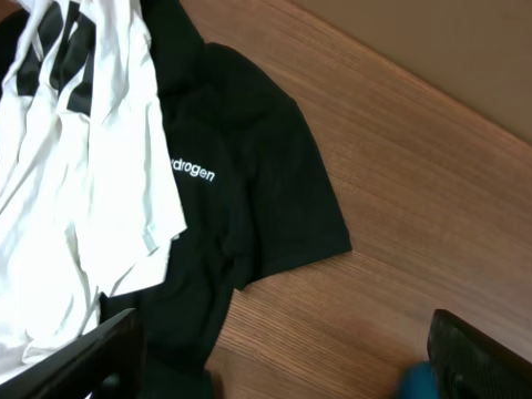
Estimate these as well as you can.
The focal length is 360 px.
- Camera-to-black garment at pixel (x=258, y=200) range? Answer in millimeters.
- 367 mm
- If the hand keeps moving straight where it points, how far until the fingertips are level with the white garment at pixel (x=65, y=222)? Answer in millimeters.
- 191 mm
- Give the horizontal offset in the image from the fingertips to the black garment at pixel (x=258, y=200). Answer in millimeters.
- left: 32 mm
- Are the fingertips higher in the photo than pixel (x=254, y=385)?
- yes
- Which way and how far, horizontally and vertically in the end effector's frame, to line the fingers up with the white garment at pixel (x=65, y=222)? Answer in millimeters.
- left: 189 mm, down: 77 mm
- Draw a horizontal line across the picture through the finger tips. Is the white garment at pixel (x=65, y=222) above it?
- yes
